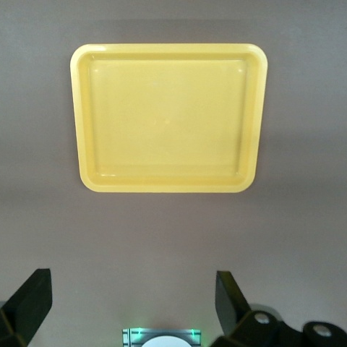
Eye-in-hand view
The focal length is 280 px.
From this photo, how wide is the yellow tray located at column 168, row 188? In cm, please. Round it. Spell it out.

Thirty-three centimetres

What's the depth of the yellow tray located at column 168, row 188 in this frame? In cm, please. Round it. Spell it out.

Fifty-five centimetres

